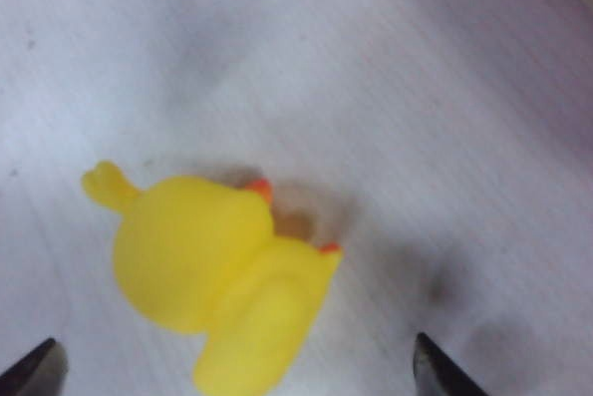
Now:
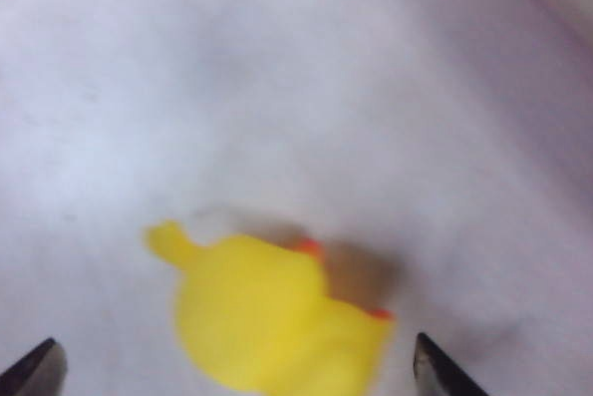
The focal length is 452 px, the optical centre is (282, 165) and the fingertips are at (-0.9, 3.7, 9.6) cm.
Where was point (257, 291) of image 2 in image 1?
[194, 229]
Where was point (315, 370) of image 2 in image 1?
[256, 306]
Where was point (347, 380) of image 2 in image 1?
[291, 316]
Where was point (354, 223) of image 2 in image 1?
[311, 168]
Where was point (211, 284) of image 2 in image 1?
[148, 224]
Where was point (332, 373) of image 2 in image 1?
[275, 309]
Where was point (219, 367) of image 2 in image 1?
[157, 308]
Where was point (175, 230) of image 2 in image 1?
[114, 172]
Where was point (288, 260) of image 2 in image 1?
[229, 197]
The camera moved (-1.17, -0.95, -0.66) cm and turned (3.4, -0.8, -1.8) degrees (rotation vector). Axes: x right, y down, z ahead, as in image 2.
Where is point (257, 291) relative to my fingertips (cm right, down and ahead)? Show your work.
Match in image 1: (194, 229)
Lens distortion: small
Without the rotation = (194, 229) rotated by (-3.4, 0.8, 1.8) degrees = (197, 254)
Shift in x = 197 - 257 = -60 px
Pixels from centre = 197 - 282 = -85 px
Depth = (focal length * move right - pixels from centre * move ahead) / shift = (452 * (-1.17) - (-85) * (-0.66)) / (-60) = (-528.84 - 56.1) / (-60) = -584.94 / (-60) = 9.7 cm
Right of the camera = (x - centre x) * depth / focal length = (257 - 282) * 9.7 / 452 = -0.5 cm
Down from the camera = (y - centre y) * depth / focal length = (291 - 165) * 9.7 / 452 = 2.7 cm
Offset = (right, down, depth) - fingertips = (-0.5, 2.7, 9.7) - (-0.9, 3.7, 9.6) = (0.4, -1.0, 0.1) cm
Between the fingers? maybe
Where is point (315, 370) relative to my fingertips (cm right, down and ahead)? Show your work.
Match in image 1: (256, 306)
Lens distortion: small
Without the rotation = (256, 306) rotated by (-3.4, 0.8, 1.8) degrees = (257, 335)
Shift in x = 257 - 315 = -58 px
Pixels from centre = 257 - 282 = -25 px
Depth = (focal length * move right - pixels from centre * move ahead) / shift = (452 * (-1.17) - (-25) * (-0.66)) / (-58) = (-528.84 - 16.5) / (-58) = -545.34 / (-58) = 9.4 cm
Right of the camera = (x - centre x) * depth / focal length = (315 - 282) * 9.4 / 452 = 0.7 cm
Down from the camera = (y - centre y) * depth / focal length = (370 - 165) * 9.4 / 452 = 4.3 cm
Offset = (right, down, depth) - fingertips = (0.7, 4.3, 9.4) - (-0.9, 3.7, 9.6) = (1.6, 0.6, -0.2) cm
Between the fingers? yes
